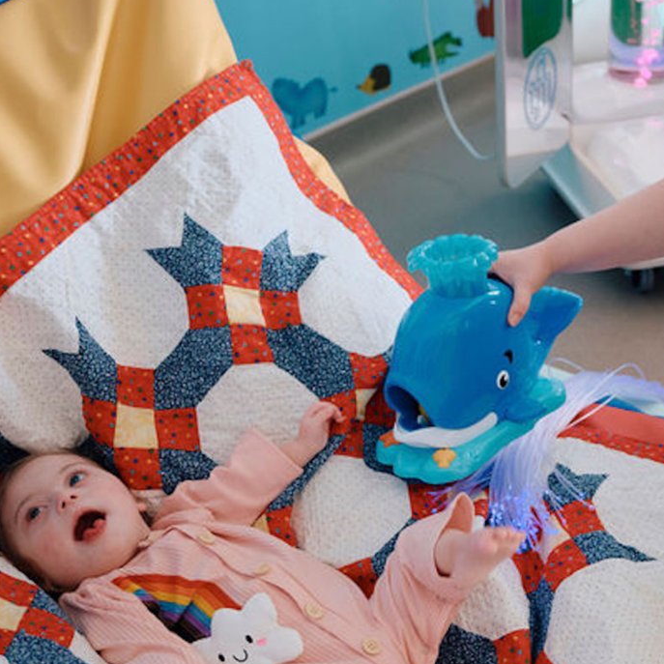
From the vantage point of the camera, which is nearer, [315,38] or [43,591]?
[43,591]

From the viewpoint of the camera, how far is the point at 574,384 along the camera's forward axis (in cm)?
145

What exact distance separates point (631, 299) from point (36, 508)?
127cm

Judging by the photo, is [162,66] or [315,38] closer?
[162,66]

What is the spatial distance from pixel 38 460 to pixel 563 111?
4.42 ft

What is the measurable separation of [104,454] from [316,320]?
0.30m

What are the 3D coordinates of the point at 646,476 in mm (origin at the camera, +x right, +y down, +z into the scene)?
(362, 167, 1305)

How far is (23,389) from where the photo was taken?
4.27ft

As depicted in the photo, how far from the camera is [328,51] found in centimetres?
267

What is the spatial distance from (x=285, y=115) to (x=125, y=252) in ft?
4.40

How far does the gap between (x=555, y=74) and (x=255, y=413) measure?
110cm

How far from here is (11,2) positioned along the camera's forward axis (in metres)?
1.39

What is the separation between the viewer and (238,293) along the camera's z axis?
1371mm

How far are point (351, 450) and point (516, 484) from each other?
20cm

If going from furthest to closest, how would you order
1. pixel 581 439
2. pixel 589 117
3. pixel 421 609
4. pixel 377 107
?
pixel 377 107, pixel 589 117, pixel 581 439, pixel 421 609

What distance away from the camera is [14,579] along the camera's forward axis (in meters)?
1.15

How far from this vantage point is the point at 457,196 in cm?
259

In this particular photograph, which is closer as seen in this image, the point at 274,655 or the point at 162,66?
the point at 274,655

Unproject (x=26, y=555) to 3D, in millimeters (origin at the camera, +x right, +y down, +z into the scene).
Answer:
(-338, 247, 1250)

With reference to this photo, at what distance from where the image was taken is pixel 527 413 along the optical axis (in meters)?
1.32

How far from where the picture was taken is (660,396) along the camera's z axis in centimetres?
164

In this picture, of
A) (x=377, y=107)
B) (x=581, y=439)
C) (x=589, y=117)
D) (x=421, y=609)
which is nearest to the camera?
(x=421, y=609)

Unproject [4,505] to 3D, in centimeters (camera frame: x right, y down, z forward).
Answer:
(-37, 19, 126)
